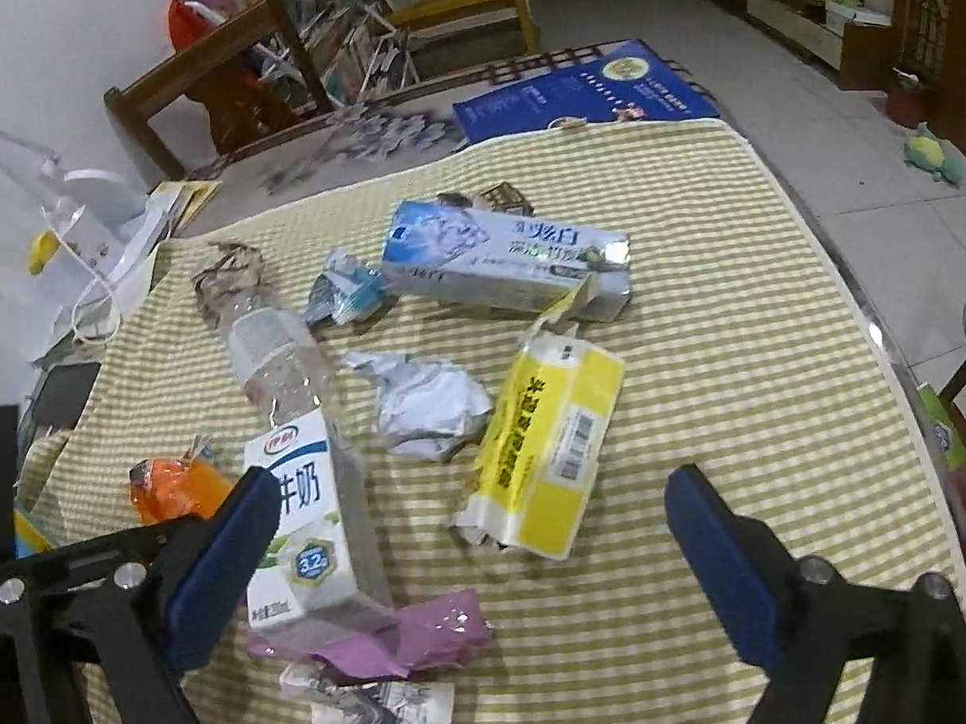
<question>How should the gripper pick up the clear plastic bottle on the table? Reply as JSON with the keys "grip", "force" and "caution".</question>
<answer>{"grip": "close the fingers across the sides of the bottle's body, once the carton next to it is out of the way", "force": "light to moderate", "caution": "thin plastic can buckle and the round sides can roll or slip"}</answer>
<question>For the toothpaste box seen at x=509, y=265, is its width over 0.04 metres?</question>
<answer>yes</answer>
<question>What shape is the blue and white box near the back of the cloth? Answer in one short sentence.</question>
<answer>It is a long rectangular box.</answer>
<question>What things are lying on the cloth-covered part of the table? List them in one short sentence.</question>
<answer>There are cartons and small boxes, a clear plastic bottle, crumpled paper and several scrunched wrappers.</answer>
